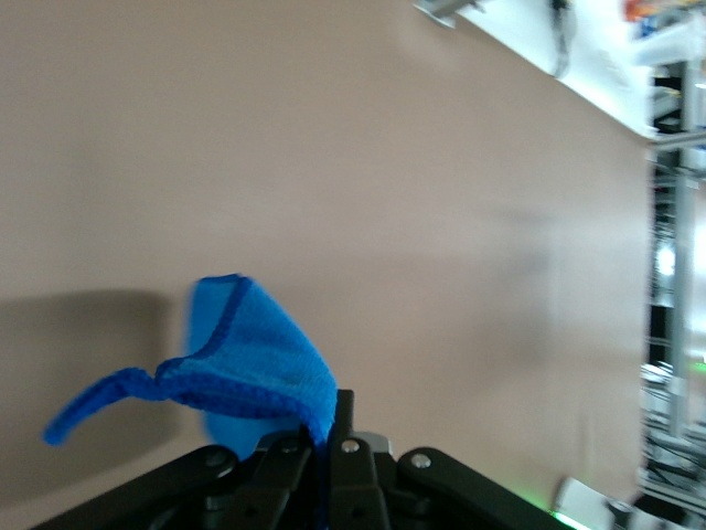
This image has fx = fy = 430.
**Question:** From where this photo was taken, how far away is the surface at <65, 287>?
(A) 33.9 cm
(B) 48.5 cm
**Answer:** (A)

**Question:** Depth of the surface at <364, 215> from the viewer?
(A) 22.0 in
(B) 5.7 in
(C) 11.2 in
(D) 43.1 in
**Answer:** (A)

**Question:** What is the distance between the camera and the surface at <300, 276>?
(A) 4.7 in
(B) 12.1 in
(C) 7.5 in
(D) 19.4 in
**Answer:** (D)

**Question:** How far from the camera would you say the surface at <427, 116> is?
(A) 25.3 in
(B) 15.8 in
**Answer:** (A)

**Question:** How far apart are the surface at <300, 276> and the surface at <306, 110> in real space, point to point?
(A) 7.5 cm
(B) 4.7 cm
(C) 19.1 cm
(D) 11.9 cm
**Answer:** (C)

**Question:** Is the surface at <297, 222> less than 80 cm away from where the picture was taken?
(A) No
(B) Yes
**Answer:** (B)

